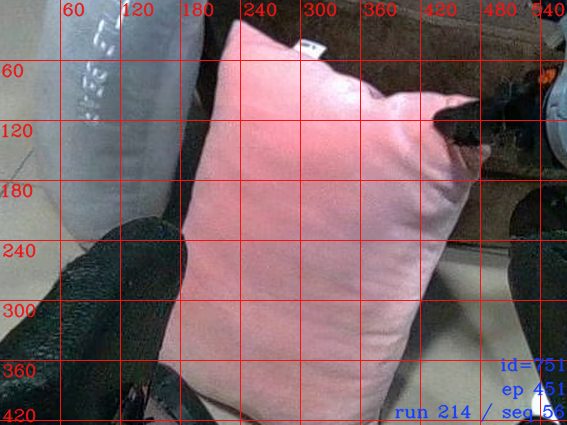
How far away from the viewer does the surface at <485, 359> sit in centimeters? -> ~63.2cm
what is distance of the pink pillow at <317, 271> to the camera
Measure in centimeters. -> ~44.5cm
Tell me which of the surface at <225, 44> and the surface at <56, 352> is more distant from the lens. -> the surface at <225, 44>
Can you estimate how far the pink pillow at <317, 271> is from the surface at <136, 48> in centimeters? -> ~26.4cm
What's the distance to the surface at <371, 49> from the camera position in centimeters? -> ~44.6cm
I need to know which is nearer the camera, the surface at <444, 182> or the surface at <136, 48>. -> the surface at <444, 182>
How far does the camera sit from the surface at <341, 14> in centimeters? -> ~43.8cm
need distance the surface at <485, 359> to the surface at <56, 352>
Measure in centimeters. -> ~65.6cm
